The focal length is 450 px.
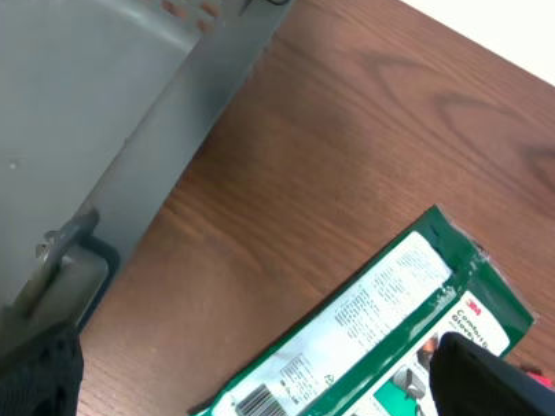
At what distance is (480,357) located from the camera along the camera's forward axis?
81 millimetres

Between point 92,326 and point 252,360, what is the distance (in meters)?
0.13

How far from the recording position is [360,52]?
1.569 ft

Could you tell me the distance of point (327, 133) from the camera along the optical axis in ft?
1.45

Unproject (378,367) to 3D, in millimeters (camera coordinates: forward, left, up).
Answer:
(373, -82, -130)

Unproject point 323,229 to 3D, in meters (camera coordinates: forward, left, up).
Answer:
(0.414, -0.041, -0.020)

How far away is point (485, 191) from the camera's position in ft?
1.53

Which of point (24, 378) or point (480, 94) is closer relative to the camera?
point (24, 378)

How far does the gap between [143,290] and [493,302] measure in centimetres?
31.3

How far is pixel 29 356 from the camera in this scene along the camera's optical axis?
0.260ft

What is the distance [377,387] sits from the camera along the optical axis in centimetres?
36.6

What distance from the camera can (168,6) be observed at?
1.256 feet

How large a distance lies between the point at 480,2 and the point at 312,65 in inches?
7.66

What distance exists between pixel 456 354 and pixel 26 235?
0.34 metres

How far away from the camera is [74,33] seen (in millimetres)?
386

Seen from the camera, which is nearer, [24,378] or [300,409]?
[24,378]

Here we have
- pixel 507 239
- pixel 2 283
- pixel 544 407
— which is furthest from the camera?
pixel 507 239

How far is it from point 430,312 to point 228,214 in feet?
0.64

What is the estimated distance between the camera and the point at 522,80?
52.2 cm

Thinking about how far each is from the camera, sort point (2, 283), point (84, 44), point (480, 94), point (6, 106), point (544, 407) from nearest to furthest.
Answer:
point (544, 407) < point (2, 283) < point (6, 106) < point (84, 44) < point (480, 94)

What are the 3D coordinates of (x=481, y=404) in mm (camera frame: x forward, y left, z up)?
(78, -34, -33)

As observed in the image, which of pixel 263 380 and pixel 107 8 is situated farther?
pixel 107 8

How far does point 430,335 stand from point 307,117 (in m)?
0.23
